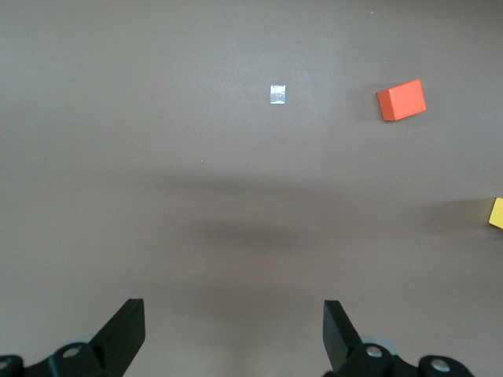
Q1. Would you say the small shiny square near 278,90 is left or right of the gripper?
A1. Right.

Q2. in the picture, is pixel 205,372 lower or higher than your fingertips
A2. Lower.

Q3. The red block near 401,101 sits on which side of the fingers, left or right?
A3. Right.

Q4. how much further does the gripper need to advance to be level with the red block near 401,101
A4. 31.3 cm.

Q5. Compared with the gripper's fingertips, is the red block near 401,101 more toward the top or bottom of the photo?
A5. Top.

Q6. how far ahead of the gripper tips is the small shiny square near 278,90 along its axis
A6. 35.8 cm.

